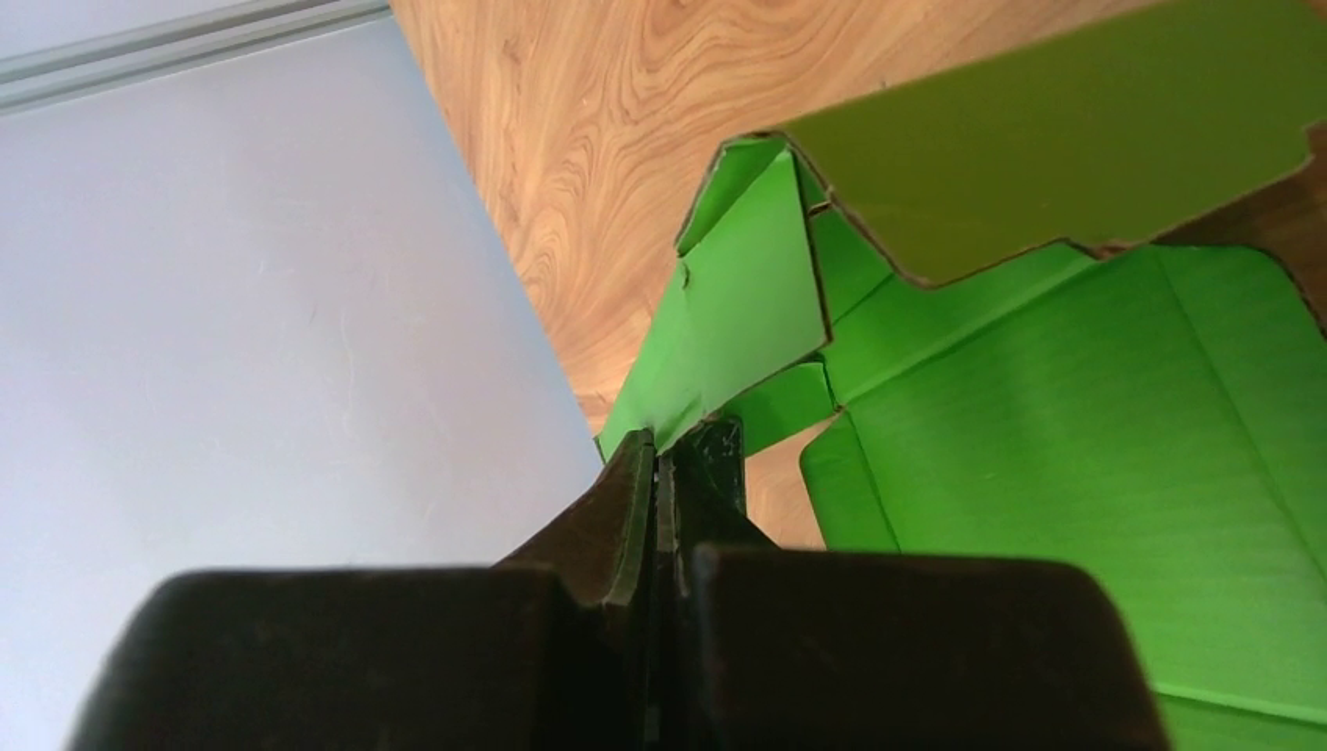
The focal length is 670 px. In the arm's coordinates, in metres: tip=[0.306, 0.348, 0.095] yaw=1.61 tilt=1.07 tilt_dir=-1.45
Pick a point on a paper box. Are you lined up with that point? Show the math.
Paper box: pixel (1080, 230)
Spot straight below the gripper: (894, 323)
Offset right in the image ≈ 0.041 m
Offset up in the image ≈ 0.079 m
Image right, in the arm's axes = (cos(yaw), sin(yaw)) = (cos(1.61), sin(1.61)) = (-0.039, 0.999)
Image up, in the arm's axes = (-sin(yaw), cos(yaw)) = (-0.999, -0.039)
Move = offset right · image right + offset up · image up = 0.041 · (-0.039, 0.999) + 0.079 · (-0.999, -0.039) = (-0.081, 0.038) m
Goal = tip + move = (0.306, 0.348) + (-0.081, 0.038) = (0.225, 0.386) m
Length of the move = √((-0.081)² + 0.038²) = 0.089 m
Lined up (within 0.02 m)? 0.089 ≥ 0.02, so no
